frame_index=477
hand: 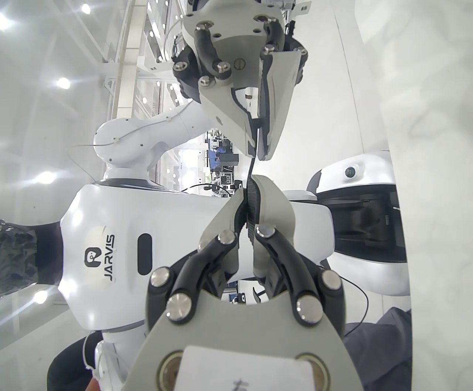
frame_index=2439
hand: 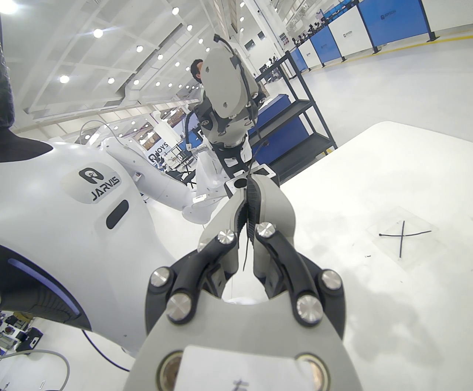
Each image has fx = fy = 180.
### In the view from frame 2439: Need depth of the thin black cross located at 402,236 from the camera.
37.1 cm

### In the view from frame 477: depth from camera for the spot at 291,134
228.5 cm

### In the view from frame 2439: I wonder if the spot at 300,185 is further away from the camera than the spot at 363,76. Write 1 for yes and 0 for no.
0

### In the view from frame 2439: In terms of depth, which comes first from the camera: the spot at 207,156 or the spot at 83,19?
the spot at 207,156

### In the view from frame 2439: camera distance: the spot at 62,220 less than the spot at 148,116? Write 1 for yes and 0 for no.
1

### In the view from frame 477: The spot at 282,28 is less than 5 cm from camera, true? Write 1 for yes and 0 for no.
0

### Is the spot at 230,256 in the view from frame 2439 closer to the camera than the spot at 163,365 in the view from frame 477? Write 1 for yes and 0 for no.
0

